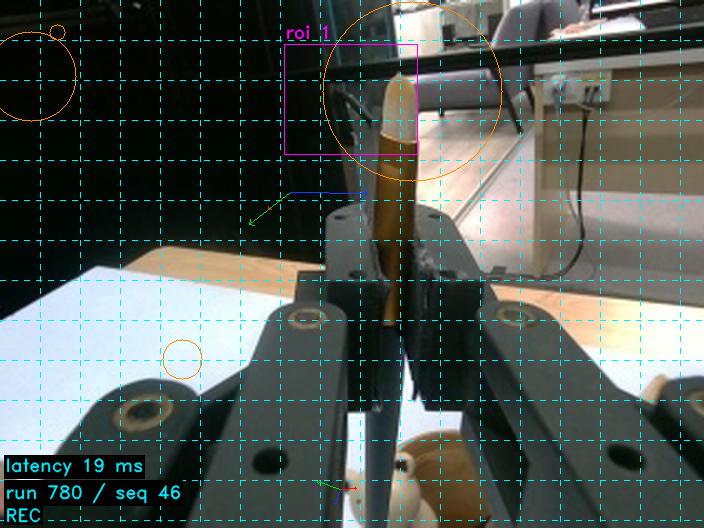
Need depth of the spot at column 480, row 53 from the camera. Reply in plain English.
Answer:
The picture puts the spot at column 480, row 53 at a depth of 1.007 meters.
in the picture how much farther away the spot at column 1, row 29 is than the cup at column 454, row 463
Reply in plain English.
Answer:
Along the optical axis, the spot at column 1, row 29 is offset behind the cup at column 454, row 463 by 0.850 meters.
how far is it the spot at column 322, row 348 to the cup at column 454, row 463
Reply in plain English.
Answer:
Measured point to point, the spot at column 322, row 348 and the cup at column 454, row 463 are 0.191 meters apart.
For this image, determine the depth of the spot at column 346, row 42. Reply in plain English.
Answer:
From where the picture was taken, the spot at column 346, row 42 is about 1.593 meters away.
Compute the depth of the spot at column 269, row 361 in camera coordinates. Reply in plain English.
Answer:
The spot at column 269, row 361 is at a depth of 0.066 meters.
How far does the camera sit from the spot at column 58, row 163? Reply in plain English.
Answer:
Relative to the camera, the spot at column 58, row 163 sits at a depth of 1.280 meters.
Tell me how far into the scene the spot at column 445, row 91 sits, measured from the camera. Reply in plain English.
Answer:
From the lens, the spot at column 445, row 91 is about 3.169 meters away.
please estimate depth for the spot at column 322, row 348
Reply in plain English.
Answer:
The scene depth at the spot at column 322, row 348 is 0.069 meters.
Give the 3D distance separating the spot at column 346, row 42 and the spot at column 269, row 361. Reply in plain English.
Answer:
The actual distance between the spot at column 346, row 42 and the spot at column 269, row 361 is close to 1.702 meters.
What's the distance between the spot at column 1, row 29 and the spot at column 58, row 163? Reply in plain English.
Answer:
A string stretched from the spot at column 1, row 29 to the spot at column 58, row 163 would measure 0.329 meters.
